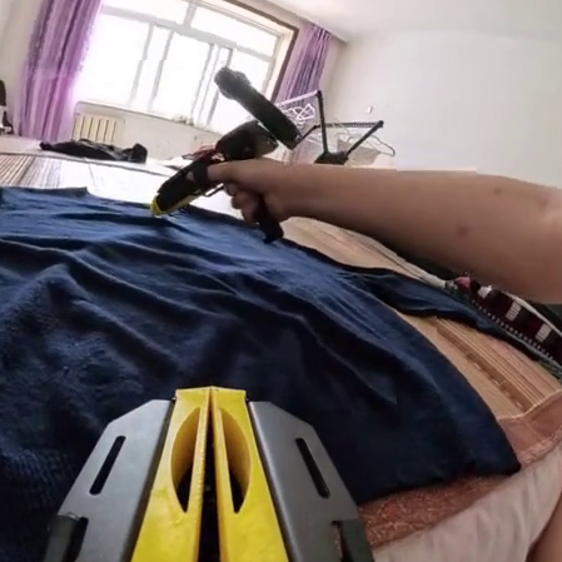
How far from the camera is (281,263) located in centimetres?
60.4

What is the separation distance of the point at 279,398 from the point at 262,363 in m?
0.04

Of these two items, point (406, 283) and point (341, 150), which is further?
point (341, 150)

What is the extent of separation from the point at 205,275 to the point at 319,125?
4.01 metres

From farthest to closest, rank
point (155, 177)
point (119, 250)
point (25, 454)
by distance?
1. point (155, 177)
2. point (119, 250)
3. point (25, 454)

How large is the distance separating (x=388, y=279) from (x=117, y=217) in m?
0.56

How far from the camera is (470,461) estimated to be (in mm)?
276

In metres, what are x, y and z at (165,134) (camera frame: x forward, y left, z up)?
(4.557, 1.430, 2.054)

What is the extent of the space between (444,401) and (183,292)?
0.29 metres

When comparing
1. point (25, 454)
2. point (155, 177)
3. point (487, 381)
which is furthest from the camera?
point (155, 177)

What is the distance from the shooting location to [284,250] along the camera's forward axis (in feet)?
2.36

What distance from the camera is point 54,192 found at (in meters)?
0.54

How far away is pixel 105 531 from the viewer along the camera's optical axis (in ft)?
0.18

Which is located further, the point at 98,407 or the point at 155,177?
the point at 155,177

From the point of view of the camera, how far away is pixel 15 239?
1.037 ft

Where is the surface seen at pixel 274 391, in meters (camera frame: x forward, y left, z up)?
(0.243, 0.003, -0.077)

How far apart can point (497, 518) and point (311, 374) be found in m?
0.23

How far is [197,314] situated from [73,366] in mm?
134

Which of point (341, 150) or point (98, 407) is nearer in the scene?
point (98, 407)

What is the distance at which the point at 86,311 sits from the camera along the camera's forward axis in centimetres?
23.6

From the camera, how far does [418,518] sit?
0.650 feet

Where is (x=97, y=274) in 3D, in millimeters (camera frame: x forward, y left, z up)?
(292, 162, 13)

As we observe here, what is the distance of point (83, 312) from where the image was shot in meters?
0.23
